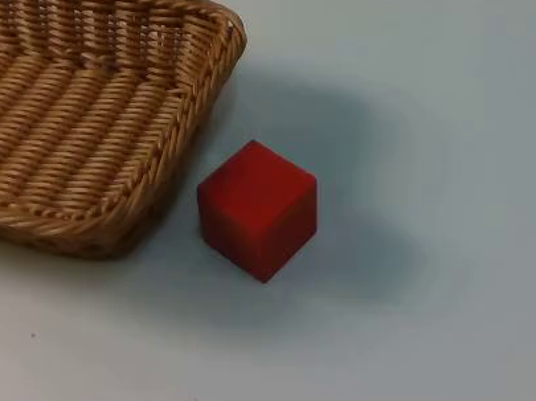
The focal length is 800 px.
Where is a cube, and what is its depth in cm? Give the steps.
Position in the image: (258, 209)
Edge pixels: (210, 174), (305, 243)
Size in pixels = √((305 - 210)² + (243 - 174)²) = 117 px
Physical size ≈ 6.9 cm
Distance = focal length × physical size / size in pixels = 800 × 6.9 / 117 = 47.2 cm
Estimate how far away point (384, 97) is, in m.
0.559
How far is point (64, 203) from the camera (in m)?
0.481
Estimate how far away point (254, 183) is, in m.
0.444
